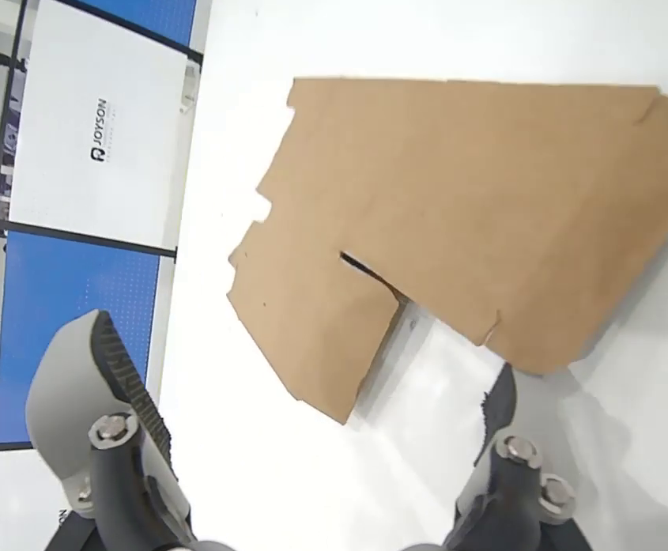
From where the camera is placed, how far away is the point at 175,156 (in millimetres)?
2592

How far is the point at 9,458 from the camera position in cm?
192.1

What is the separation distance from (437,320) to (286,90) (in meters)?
0.213

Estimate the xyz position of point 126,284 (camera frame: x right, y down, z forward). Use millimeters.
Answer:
(-1320, 48, 2344)

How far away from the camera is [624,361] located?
101mm

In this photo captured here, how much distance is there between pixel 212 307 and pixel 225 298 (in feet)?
0.103

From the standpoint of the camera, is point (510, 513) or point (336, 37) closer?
point (510, 513)

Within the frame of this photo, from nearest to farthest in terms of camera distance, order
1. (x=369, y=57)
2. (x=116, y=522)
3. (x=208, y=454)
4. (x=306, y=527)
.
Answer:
(x=116, y=522) → (x=306, y=527) → (x=369, y=57) → (x=208, y=454)

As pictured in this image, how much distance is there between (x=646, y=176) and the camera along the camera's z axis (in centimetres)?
10.5

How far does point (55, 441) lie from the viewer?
0.280 ft

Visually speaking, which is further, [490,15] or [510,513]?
[490,15]

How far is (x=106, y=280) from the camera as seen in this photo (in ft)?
7.445

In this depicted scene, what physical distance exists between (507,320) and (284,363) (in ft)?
0.422

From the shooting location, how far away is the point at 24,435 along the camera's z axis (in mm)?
1959

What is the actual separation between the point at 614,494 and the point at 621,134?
0.099m

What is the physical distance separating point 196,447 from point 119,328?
7.767 ft

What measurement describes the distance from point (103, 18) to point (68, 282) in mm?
1593

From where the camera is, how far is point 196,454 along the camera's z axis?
0.318 meters

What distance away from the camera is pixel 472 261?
139 mm

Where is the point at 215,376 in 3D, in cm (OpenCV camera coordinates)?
(-10.1, 8.6, 31.0)

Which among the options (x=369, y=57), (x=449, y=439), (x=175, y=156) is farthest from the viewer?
(x=175, y=156)

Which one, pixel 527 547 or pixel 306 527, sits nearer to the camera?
pixel 527 547

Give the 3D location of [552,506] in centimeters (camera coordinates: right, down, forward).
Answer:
(5.0, 5.2, 8.0)
